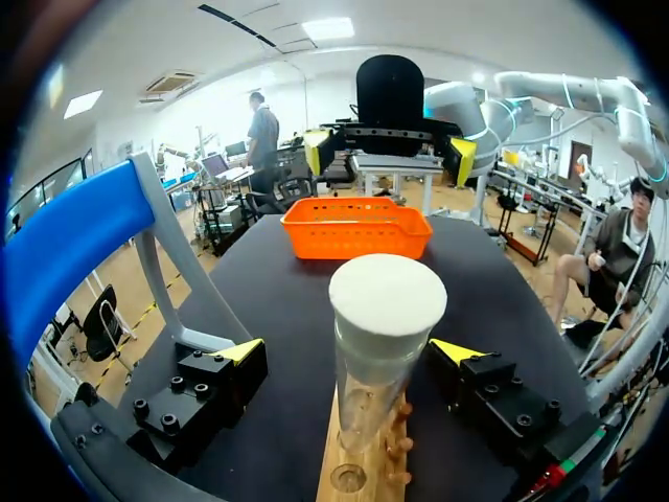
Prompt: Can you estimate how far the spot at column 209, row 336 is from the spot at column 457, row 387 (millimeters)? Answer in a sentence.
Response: In the real scene, the spot at column 457, row 387 and the spot at column 209, row 336 are separated by 317 mm, point to point.

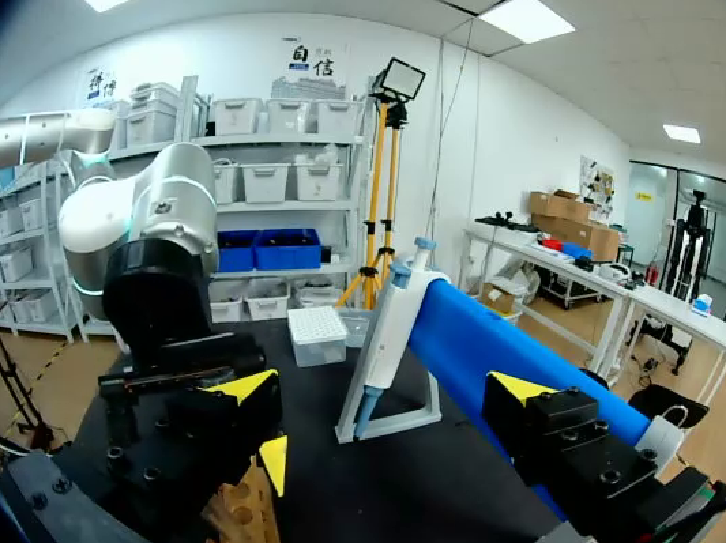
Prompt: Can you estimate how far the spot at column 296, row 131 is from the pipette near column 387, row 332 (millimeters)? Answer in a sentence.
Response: In the real scene, the pipette near column 387, row 332 and the spot at column 296, row 131 are separated by 1689 mm, point to point.

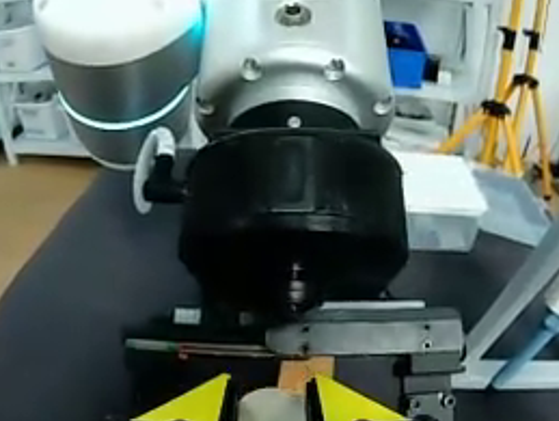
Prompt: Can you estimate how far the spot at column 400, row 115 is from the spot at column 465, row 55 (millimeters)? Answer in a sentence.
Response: In the real scene, the spot at column 465, row 55 and the spot at column 400, row 115 are separated by 447 mm, point to point.

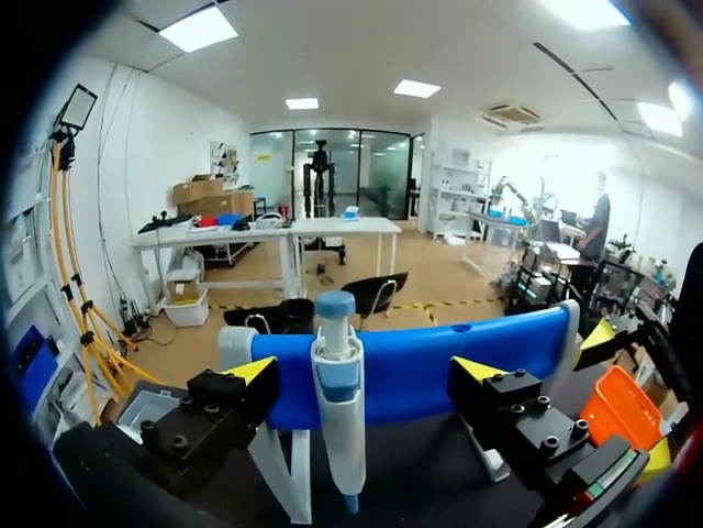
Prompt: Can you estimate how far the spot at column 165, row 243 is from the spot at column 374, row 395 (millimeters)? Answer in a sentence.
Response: In the real scene, the spot at column 374, row 395 and the spot at column 165, row 243 are separated by 2026 mm, point to point.

